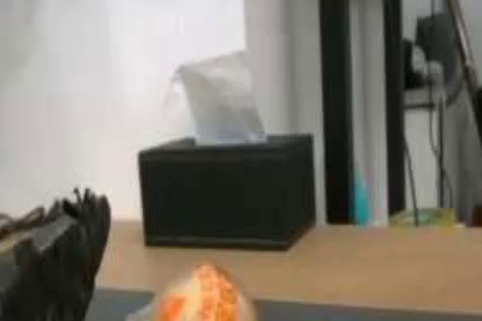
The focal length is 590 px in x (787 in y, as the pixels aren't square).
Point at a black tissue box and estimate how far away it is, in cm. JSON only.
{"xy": [243, 195], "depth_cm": 71.6}
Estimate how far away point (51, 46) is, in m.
0.929
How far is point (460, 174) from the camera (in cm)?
267.5
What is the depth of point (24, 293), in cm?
9.1
